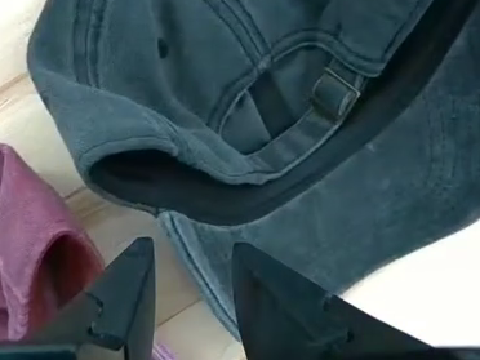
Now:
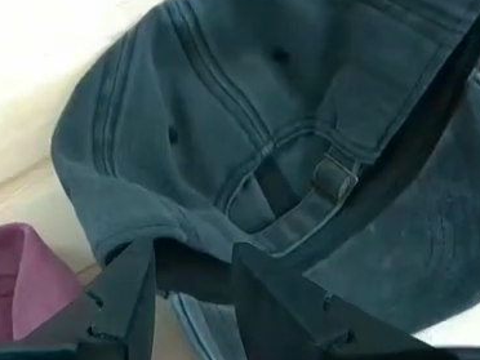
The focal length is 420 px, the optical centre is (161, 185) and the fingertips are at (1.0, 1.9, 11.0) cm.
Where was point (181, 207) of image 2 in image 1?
[173, 124]
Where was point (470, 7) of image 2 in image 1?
out of view
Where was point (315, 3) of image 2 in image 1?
out of view
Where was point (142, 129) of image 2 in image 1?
[128, 39]
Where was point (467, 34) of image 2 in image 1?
out of view
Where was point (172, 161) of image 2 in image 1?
[162, 77]
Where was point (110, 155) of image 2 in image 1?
[94, 69]
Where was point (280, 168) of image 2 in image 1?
[277, 84]
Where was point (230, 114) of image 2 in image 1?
[224, 24]
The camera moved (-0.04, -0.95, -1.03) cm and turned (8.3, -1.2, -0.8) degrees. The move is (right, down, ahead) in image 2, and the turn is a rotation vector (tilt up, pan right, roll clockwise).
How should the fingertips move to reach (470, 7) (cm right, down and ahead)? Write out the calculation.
Match in image 1: out of view, so can't triangulate
Depth ≈ 15.4 cm
Right of the camera ≈ 11.5 cm
Down from the camera ≈ -6.7 cm
Offset = (right, down, depth) − fingertips = (11.5, -6.7, 15.4) − (1.0, 1.9, 11.0) = (10.5, -8.6, 4.4) cm
Would the fingertips close on that exact spot? no
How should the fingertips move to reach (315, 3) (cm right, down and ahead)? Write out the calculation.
Match in image 1: out of view, so can't triangulate
Depth ≈ 18.9 cm
Right of the camera = (x − centre x) × depth / focal length = (315 − 161) × 18.9 / 420 = 6.9 cm
Down from the camera = (y − centre y) × depth / focal length = (3 − 185) × 18.9 / 420 = -8.2 cm
Offset = (right, down, depth) − fingertips = (6.9, -8.2, 18.9) − (1.0, 1.9, 11.0) = (5.9, -10.1, 7.9) cm
Would the fingertips close on that exact spot? no
